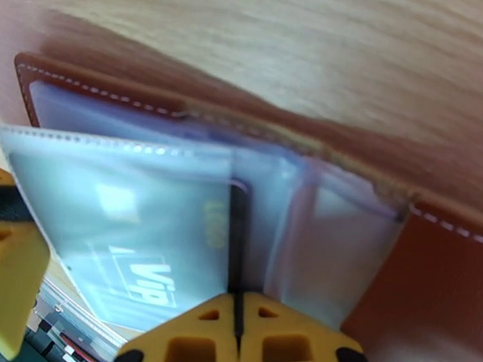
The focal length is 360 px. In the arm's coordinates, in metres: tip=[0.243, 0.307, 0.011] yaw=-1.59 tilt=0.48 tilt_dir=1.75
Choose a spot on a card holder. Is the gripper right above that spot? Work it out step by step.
Card holder: at (475, 280)
Going straight down, the gripper lands at: (251, 291)
Gap right in the picture ≈ 0.050 m
Gap up in the picture ≈ 0.035 m
Picture right, in the arm's axes = (cos(yaw), sin(yaw)) = (cos(-1.59), sin(-1.59)) = (-0.019, -1.000)
Picture up, in the arm's axes = (-sin(yaw), cos(yaw)) = (1.000, -0.019)
Move = gap right × picture right + gap up × picture up = 0.050 × (-0.019, -1.000) + 0.035 × (1.000, -0.019) = (0.034, -0.051) m
New position = tip + move = (0.243, 0.307) + (0.034, -0.051) = (0.277, 0.256) m
Distance to move = √(0.034² + (-0.051)²) = 0.061 m
Lined up (within 0.02 m)? 0.061 ≥ 0.02, so no
